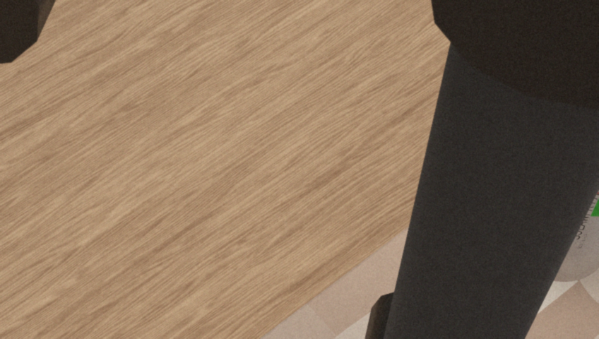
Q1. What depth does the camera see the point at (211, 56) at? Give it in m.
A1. Maybe 1.75 m.

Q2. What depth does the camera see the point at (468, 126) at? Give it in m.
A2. Maybe 0.39 m.

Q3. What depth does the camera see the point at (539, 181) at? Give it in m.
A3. Maybe 0.40 m.

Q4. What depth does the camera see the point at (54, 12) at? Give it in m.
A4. Maybe 1.79 m.

